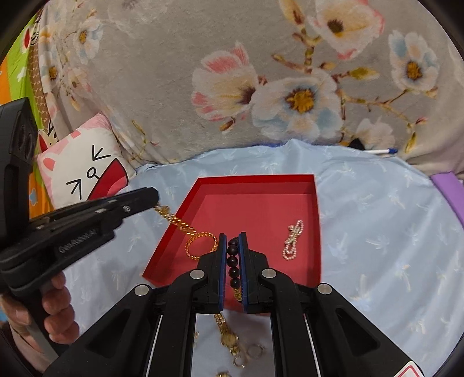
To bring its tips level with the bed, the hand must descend 13.9 centimeters.
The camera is 24.8 centimeters above the bed.
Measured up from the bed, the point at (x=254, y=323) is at 0.0 centimeters.
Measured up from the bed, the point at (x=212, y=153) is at 2.5 centimeters.
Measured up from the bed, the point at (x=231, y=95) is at 18.6 centimeters.
